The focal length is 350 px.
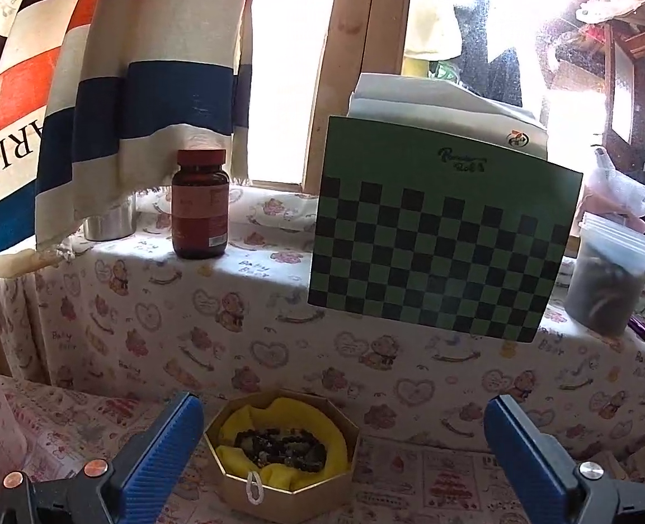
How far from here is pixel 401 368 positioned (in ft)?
0.898

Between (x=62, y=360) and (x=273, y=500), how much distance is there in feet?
1.159

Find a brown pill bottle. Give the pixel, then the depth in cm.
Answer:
[201, 204], 29.2 cm

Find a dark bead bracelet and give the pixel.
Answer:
(282,447)

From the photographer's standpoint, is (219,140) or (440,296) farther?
(219,140)

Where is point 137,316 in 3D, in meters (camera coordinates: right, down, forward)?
(-0.192, 0.052, 0.315)

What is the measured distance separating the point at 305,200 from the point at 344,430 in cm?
24.6

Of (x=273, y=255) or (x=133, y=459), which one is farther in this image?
(x=273, y=255)

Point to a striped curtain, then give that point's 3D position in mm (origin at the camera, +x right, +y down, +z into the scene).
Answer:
(92, 64), at (-177, -156, 187)

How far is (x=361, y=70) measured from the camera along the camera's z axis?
36.4cm

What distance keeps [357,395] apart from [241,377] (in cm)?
11.2

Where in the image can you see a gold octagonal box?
(287,495)

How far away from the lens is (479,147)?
187mm

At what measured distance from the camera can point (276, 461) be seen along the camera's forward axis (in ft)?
0.743

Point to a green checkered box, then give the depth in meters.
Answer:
(441, 237), 0.210 meters

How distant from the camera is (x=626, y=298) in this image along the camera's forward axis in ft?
0.753

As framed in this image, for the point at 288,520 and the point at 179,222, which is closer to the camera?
the point at 288,520

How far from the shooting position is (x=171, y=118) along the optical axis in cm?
25.5

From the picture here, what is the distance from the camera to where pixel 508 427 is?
0.256ft

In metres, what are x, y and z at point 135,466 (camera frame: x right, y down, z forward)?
(-0.047, 0.048, 0.064)

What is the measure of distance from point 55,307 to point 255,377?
0.291 metres

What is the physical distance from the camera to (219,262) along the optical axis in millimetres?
305
